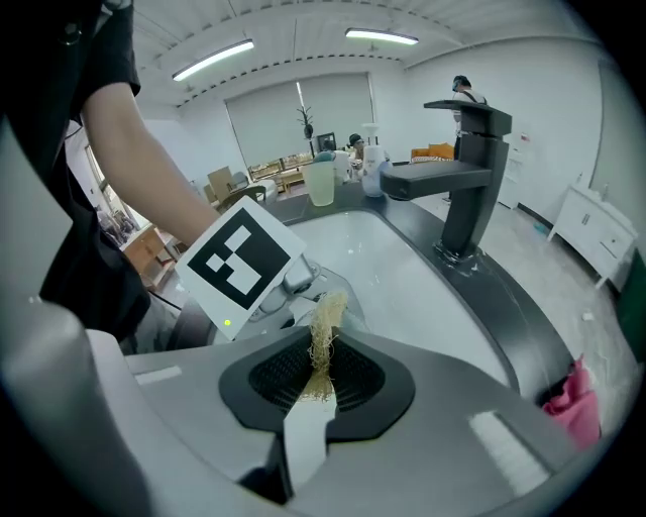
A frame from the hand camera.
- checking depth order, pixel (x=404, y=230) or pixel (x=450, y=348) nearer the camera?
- Pixel (x=450, y=348).
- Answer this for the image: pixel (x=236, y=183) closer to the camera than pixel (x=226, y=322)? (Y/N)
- N
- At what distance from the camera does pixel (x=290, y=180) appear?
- Pixel (x=290, y=180) sits about 2.98m away.
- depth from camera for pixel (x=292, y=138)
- Pixel (x=292, y=138) sits about 3.11m away.
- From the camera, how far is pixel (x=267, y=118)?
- Close to 2.76m.
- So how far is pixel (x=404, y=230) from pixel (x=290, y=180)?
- roughly 3.23m
